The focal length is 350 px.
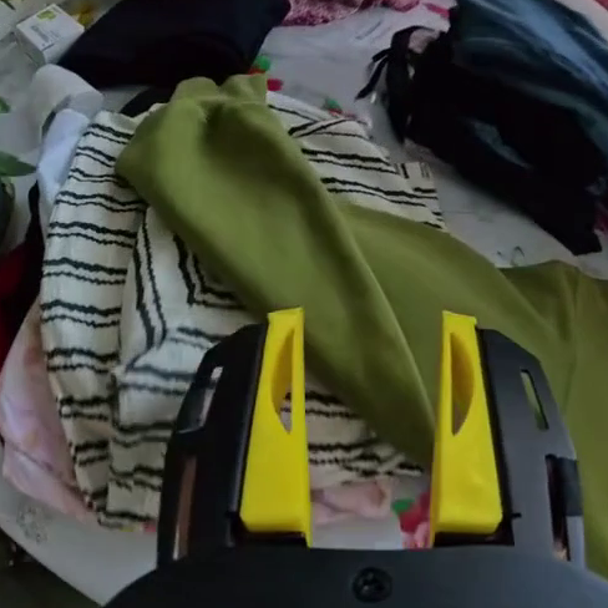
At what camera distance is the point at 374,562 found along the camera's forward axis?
4.7 cm

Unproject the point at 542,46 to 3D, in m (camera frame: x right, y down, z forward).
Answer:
(0.257, -0.306, 0.277)

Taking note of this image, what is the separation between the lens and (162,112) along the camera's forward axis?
0.868 ft

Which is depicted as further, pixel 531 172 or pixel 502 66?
pixel 531 172

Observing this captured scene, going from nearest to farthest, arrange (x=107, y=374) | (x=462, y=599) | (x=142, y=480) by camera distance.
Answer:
(x=462, y=599), (x=142, y=480), (x=107, y=374)

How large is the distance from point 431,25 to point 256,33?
0.545 m

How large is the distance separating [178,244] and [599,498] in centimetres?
45.9

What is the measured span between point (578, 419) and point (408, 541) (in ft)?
0.714

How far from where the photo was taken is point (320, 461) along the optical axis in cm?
21.0

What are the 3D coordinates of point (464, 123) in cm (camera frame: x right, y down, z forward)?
(20.2, -24.3, 39.8)

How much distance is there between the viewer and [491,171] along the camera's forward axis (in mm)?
414

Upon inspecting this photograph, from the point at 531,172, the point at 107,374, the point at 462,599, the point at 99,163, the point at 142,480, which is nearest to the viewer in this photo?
the point at 462,599

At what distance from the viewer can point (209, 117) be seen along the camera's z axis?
26.7 centimetres

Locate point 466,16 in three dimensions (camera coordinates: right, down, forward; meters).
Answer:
(0.178, -0.358, 0.315)

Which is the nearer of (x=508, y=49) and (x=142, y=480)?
(x=142, y=480)

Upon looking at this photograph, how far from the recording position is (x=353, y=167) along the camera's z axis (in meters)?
0.329

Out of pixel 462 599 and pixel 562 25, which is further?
pixel 562 25

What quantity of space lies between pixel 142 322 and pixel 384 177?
10.27 inches

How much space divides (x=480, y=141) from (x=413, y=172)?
0.434ft

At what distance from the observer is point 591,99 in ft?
0.918

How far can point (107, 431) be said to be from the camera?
211 millimetres

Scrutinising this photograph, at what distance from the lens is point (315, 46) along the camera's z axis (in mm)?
560

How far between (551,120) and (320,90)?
0.339m
